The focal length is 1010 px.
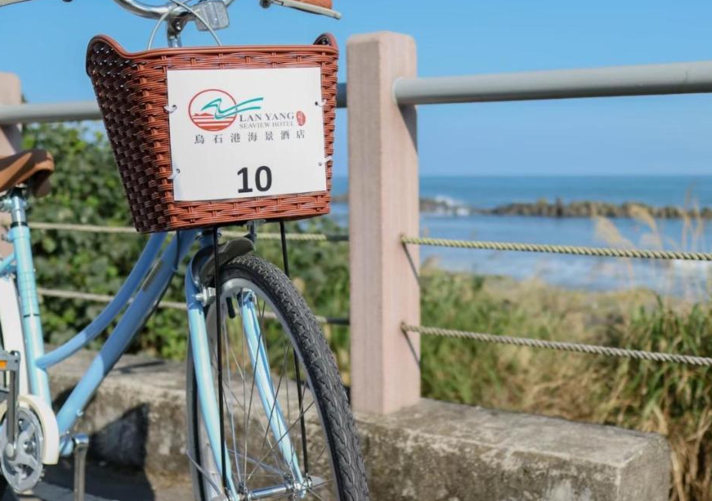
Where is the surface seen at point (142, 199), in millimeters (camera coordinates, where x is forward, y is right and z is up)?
(2426, -514, 122)

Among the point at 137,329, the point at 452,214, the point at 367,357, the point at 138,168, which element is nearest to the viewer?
the point at 138,168

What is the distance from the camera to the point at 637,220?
650 centimetres

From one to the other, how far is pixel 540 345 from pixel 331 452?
1421 mm

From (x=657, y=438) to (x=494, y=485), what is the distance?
1.85 ft

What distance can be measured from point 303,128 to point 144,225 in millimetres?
454

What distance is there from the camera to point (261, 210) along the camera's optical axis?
239cm

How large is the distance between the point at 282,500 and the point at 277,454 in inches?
11.2

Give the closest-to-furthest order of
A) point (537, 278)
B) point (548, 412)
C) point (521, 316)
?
point (548, 412) < point (521, 316) < point (537, 278)

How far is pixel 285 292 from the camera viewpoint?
238 centimetres

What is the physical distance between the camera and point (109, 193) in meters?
7.30

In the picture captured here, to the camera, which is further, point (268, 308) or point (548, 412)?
point (548, 412)

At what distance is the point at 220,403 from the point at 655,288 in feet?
13.6

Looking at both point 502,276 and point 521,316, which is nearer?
point 521,316

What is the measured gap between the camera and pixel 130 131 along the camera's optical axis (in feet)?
7.81

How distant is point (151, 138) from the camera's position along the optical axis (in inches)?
91.5

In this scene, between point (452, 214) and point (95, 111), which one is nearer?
point (95, 111)

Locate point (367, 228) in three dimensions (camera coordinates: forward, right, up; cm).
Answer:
(370, 4, 8)

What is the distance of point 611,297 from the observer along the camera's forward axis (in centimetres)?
637

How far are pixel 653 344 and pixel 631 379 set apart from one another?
0.32m

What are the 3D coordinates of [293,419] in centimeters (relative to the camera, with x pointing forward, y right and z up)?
(350, -22, -59)

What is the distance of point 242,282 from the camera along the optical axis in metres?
2.54

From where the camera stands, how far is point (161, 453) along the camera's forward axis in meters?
4.12
